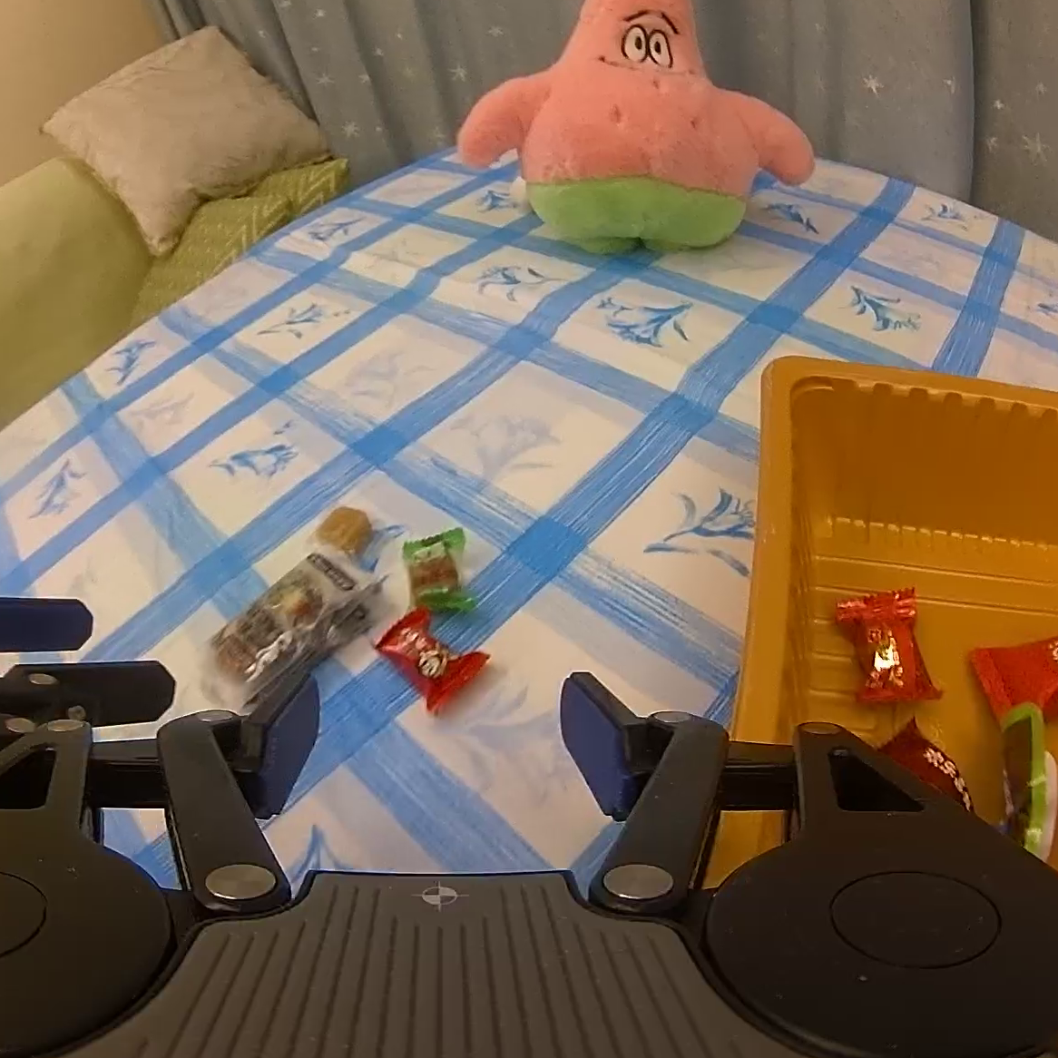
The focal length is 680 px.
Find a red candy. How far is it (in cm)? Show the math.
Pixel: (437, 671)
Opposite edges: (402, 617), (461, 686)
Apparent span = √((461 − 402)² + (686 − 617)²) = 91 px
Actual span ≈ 3.6 cm
Depth = focal length × actual span / apparent span = 680 × 3.6 / 91 = 26.9 cm
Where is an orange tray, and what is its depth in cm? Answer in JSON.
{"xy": [1012, 504], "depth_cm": 21.6}
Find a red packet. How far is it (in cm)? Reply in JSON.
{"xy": [881, 622], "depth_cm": 20.9}
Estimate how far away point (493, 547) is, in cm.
30.5
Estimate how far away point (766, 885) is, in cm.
5.3
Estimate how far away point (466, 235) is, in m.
0.53
